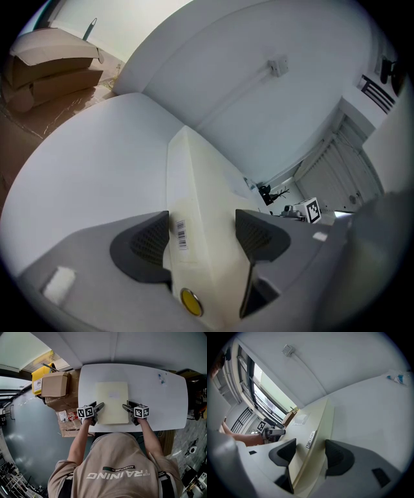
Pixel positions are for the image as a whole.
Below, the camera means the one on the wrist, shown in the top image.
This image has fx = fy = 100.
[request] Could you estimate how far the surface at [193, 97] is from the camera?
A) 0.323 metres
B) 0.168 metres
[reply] A) 0.323 metres
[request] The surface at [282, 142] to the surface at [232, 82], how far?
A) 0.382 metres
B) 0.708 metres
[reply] B) 0.708 metres
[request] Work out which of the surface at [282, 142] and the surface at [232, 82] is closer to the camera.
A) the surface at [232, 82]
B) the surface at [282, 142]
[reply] A) the surface at [232, 82]
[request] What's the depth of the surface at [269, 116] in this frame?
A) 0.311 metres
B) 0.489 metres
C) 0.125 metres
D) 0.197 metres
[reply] B) 0.489 metres
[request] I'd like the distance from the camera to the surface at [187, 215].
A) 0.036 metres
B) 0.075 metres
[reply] B) 0.075 metres
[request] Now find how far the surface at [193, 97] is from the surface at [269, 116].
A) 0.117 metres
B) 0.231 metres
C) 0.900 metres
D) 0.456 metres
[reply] D) 0.456 metres
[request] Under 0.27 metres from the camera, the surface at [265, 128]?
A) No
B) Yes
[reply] A) No
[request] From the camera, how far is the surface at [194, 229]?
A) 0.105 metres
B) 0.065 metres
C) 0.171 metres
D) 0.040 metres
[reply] B) 0.065 metres
